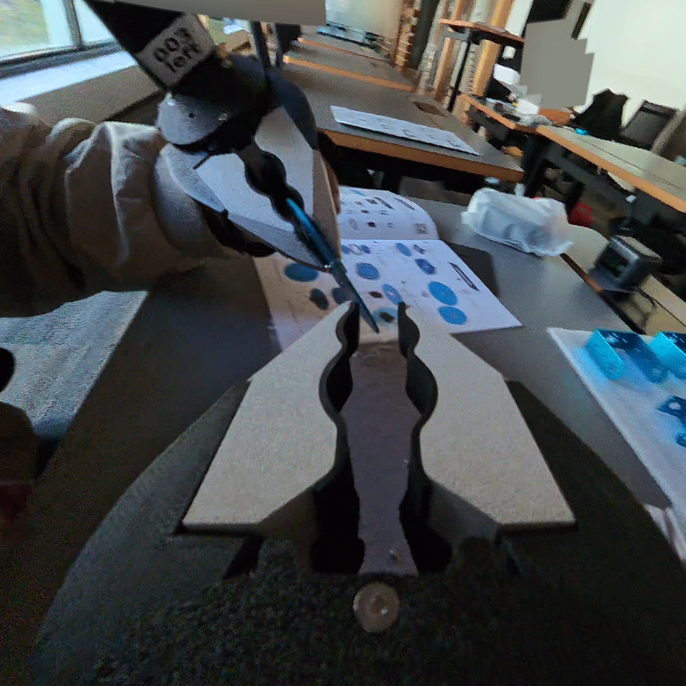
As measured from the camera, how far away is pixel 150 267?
370 millimetres

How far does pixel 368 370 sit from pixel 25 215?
0.991 feet

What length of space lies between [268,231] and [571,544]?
0.621 feet

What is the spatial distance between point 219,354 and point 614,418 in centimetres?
36.3

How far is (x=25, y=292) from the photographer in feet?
1.18

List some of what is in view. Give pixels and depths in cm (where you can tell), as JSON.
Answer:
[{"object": "desk", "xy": [541, 302], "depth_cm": 48.3}, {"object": "open booklet", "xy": [420, 283], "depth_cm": 46.9}, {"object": "white sheet", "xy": [663, 448], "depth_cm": 30.6}, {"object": "crumpled clear plastic bag", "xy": [514, 219]}, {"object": "tan sleeve", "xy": [32, 199], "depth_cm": 33.3}]

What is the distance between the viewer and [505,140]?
2532mm

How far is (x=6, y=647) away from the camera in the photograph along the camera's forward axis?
0.18 meters

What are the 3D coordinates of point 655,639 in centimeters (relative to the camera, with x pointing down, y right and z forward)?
(3.9, 4.1, 4.5)

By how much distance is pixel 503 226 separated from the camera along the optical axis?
59.4cm

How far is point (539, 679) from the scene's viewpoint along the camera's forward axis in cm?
4.0

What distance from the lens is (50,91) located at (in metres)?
2.35

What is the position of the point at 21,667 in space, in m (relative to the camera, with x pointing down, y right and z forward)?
(0.137, -0.133, 0.174)

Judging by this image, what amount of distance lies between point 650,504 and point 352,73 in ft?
7.90

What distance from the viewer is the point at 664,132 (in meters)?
4.11
